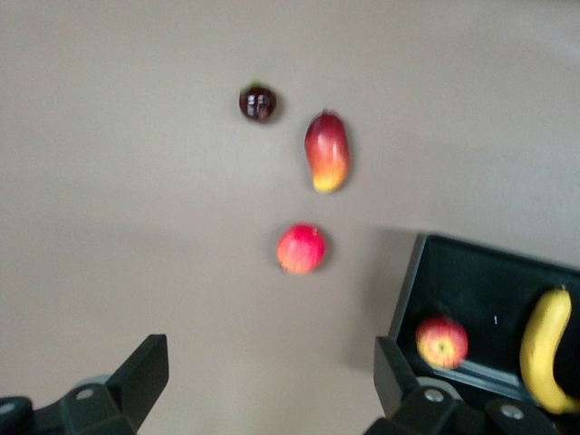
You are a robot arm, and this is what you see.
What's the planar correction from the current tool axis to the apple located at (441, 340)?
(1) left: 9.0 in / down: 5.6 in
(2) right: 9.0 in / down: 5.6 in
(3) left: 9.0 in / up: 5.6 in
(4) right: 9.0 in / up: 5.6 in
2
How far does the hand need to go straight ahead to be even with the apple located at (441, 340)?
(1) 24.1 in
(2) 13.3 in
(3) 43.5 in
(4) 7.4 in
2
